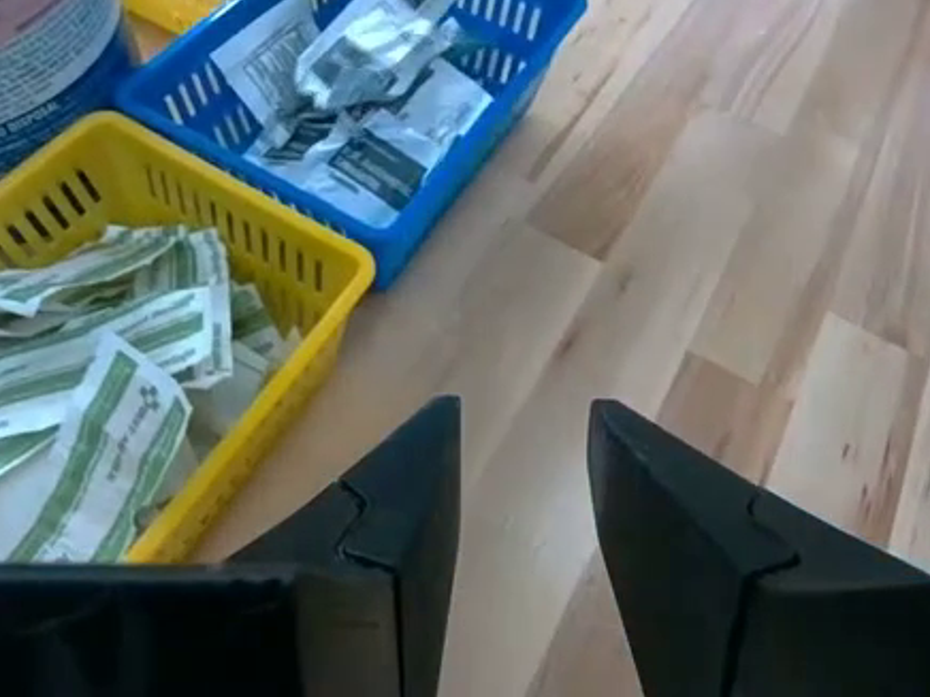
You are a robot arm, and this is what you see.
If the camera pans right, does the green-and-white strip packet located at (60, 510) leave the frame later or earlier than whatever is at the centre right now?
Earlier.
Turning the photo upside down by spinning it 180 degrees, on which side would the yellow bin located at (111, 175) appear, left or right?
Right.
